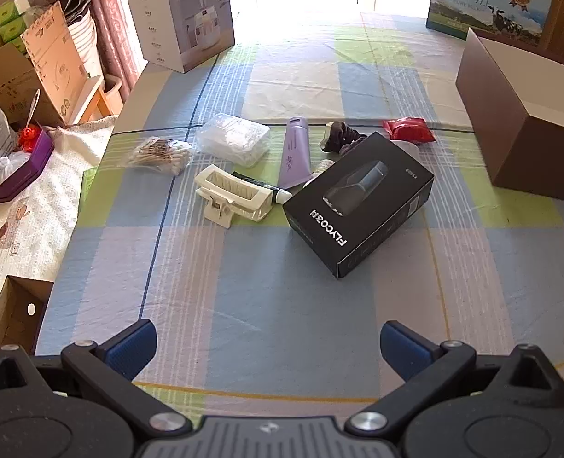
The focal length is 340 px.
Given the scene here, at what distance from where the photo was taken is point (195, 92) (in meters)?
0.517

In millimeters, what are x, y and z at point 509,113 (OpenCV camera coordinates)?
(277, -141, 334)

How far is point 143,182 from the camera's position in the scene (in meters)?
0.410

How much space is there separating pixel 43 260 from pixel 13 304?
0.184 meters

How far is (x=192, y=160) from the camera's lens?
430mm

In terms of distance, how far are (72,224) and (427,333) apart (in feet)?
2.571

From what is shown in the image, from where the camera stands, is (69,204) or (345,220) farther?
(69,204)

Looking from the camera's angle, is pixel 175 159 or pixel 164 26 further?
pixel 164 26

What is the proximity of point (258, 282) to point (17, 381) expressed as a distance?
0.262m

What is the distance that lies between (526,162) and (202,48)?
548 mm

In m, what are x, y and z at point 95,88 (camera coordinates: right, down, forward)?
(-0.777, -0.601, 1.202)

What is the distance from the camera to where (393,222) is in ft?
1.013

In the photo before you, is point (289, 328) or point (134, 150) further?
point (134, 150)

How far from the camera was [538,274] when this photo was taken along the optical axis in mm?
314

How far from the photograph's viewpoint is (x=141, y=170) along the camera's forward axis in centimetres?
42.3

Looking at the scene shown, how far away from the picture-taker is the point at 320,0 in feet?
5.190

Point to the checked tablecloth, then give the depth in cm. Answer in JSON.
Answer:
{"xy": [276, 296], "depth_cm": 31.7}

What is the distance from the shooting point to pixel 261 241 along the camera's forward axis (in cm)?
35.3
